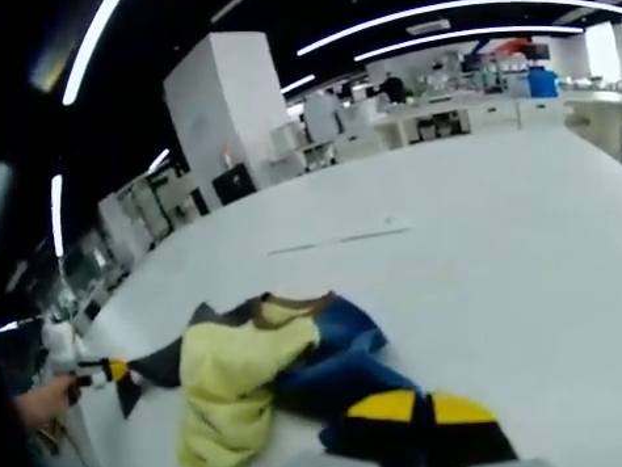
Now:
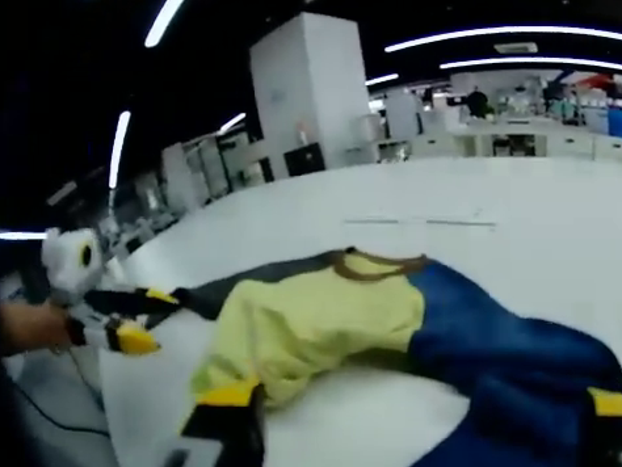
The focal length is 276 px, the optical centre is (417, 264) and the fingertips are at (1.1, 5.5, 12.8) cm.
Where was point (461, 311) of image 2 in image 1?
[354, 345]
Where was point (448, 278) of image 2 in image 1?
[346, 314]
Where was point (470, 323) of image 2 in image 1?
[362, 354]
